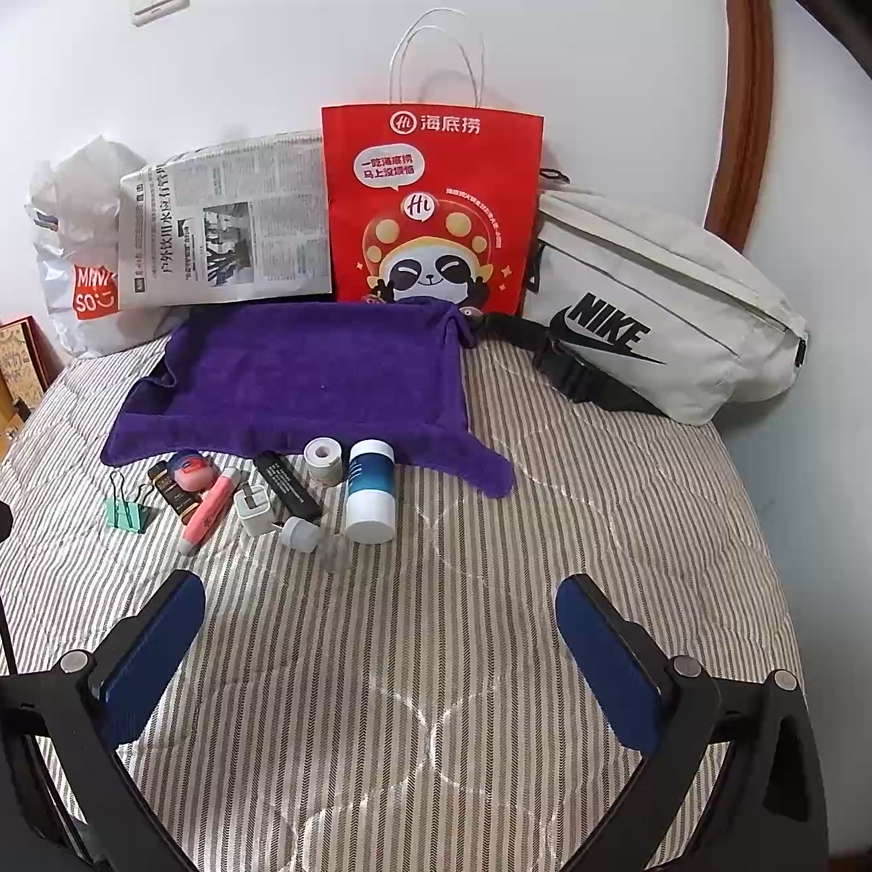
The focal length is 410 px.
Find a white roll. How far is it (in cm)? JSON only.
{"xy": [322, 452], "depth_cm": 33.4}
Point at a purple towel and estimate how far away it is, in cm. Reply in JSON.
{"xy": [265, 376], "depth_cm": 43.5}
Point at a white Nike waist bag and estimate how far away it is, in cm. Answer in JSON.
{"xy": [646, 295], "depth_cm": 33.1}
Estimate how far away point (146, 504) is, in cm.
33.5
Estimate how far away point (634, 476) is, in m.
0.334
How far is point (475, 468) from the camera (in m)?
0.327
